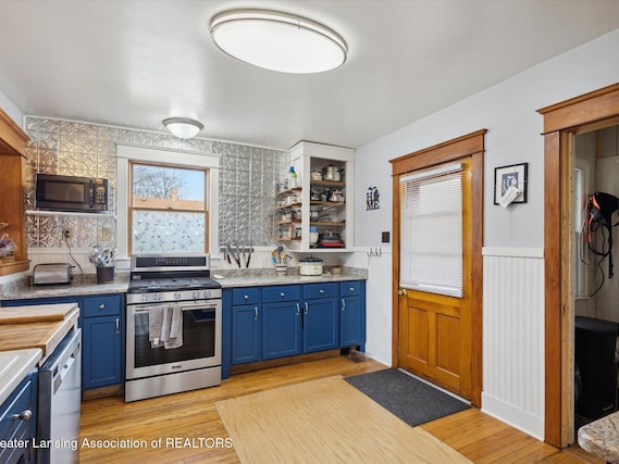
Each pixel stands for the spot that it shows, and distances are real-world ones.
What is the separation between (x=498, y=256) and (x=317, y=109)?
1.91m

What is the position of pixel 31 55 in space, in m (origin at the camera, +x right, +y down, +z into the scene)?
(-1.79, -1.13, 2.13)

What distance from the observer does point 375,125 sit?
11.4ft

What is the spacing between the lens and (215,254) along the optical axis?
389 cm

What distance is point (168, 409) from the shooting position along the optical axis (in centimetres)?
271

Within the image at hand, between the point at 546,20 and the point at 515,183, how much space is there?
1014 millimetres

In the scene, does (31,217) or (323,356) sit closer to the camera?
(31,217)

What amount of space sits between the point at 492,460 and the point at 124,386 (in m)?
2.77

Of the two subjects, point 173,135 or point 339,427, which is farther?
point 173,135

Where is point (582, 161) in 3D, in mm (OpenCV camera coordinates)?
(2627, -682, 3368)

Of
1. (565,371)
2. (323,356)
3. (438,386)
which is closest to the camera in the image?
(565,371)

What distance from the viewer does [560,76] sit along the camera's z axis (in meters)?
2.22

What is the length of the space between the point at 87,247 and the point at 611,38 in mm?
4321

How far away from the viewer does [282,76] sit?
2.43 meters

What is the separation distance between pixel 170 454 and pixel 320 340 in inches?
77.1

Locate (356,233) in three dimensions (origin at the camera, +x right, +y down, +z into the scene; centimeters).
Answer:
(58, 1, 428)

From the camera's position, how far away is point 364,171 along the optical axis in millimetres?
4121

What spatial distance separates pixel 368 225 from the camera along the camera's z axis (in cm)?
404

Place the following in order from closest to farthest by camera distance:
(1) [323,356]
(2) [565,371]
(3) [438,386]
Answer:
(2) [565,371], (3) [438,386], (1) [323,356]

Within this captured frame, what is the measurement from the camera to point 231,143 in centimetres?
402

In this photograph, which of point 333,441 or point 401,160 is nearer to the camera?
point 333,441

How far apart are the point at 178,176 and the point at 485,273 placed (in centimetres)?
323

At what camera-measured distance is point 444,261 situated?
309cm
